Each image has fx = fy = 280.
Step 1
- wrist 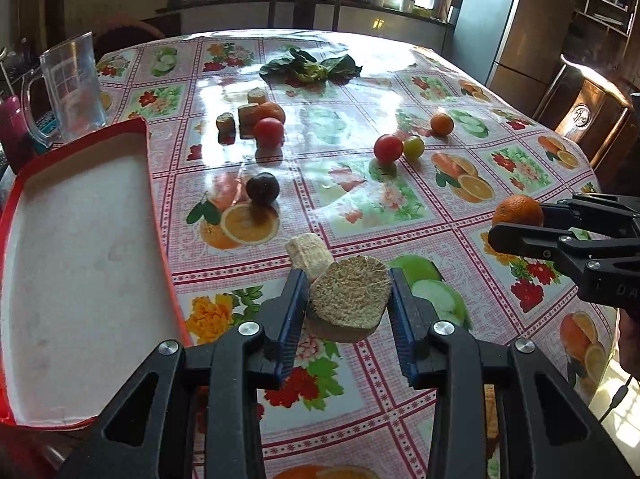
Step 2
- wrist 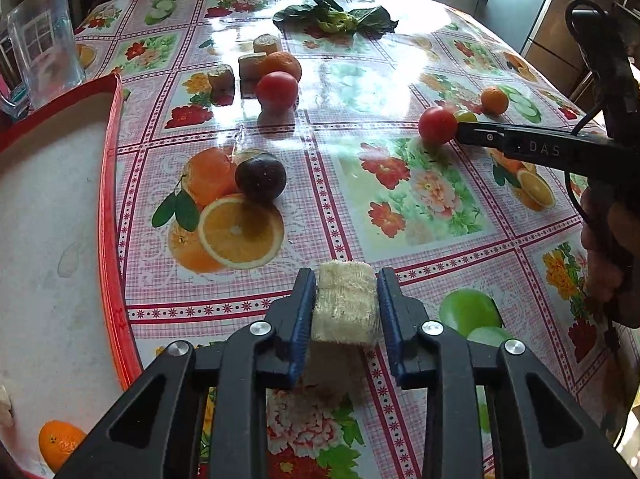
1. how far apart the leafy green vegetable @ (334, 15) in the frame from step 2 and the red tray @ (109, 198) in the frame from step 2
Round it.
Roughly 33 cm.
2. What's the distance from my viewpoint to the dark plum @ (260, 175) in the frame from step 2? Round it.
Roughly 14 cm.
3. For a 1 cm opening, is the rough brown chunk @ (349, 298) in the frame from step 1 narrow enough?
No.
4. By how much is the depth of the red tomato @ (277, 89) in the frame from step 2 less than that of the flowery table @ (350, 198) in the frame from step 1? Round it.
6 cm.
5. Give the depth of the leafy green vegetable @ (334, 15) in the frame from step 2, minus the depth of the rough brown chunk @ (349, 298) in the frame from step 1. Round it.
20 cm.
